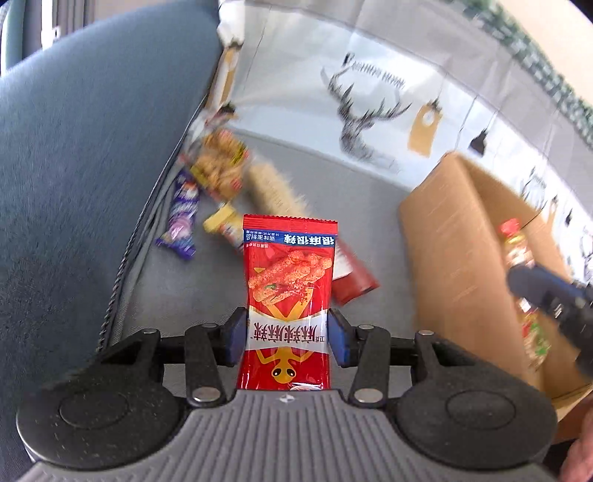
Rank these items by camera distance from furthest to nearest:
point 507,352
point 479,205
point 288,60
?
1. point 288,60
2. point 479,205
3. point 507,352

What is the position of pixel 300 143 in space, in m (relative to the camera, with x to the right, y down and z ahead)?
(0.017, -0.163, 0.409)

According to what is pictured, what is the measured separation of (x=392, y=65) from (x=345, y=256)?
40.4 cm

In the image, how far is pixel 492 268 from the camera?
20.7cm

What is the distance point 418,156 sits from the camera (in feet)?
1.660

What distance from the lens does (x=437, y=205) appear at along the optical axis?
0.311 metres

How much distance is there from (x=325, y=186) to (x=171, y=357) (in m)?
0.324

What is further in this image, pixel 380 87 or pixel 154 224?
pixel 380 87

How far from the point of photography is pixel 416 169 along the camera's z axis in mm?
496

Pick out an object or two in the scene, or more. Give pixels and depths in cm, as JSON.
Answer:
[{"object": "grey seat", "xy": [334, 193], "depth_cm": 36.9}, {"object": "purple packet", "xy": [184, 211], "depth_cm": 25.4}, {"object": "yellow-orange bag", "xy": [221, 163], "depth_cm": 28.8}, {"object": "cardboard box", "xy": [456, 237], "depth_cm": 26.6}, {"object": "blue cushion", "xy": [82, 148], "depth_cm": 11.3}, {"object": "red spicy-strip packet", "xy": [289, 274], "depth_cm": 15.8}]

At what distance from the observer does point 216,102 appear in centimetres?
35.1

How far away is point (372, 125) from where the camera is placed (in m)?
0.479

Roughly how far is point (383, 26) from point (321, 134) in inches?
10.27

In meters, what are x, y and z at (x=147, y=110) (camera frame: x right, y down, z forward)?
(-0.111, -0.108, 0.176)

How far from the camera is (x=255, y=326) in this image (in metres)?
0.147

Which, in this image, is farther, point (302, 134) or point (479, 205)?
point (302, 134)

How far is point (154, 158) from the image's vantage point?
21.6 cm

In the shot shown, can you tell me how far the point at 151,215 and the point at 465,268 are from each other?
12.87 inches
